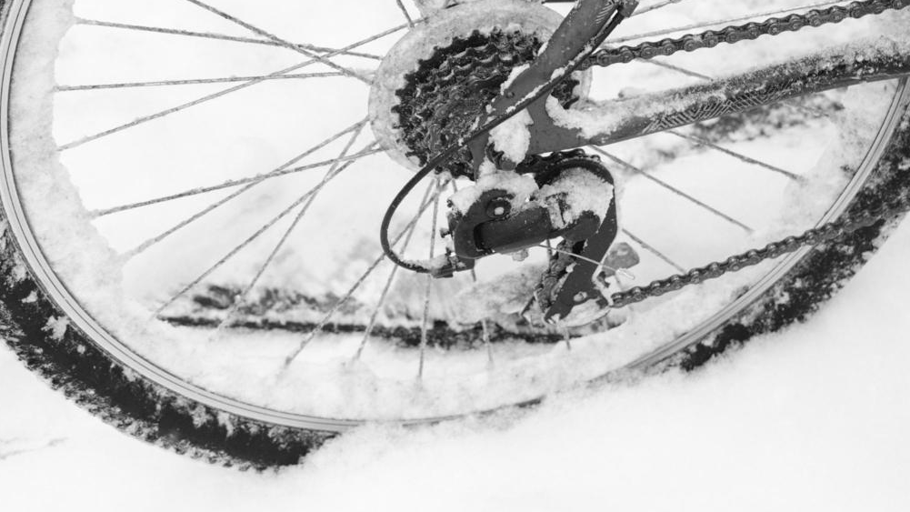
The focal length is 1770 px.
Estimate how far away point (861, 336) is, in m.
1.14
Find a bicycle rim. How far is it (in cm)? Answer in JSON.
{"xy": [53, 182], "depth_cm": 94.2}
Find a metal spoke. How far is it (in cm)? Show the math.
Position in the image: (224, 91)
Endpoints: (58, 149), (405, 26)
Size in pixels = sqrt((405 - 58)^2 + (149 - 26)^2) = 368 px
Physical size ≈ 21.5 cm
Depth = focal length * physical size / size in pixels = 1770 * 21.5 / 368 = 103.4 cm
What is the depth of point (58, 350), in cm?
96.5
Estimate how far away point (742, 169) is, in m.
1.30
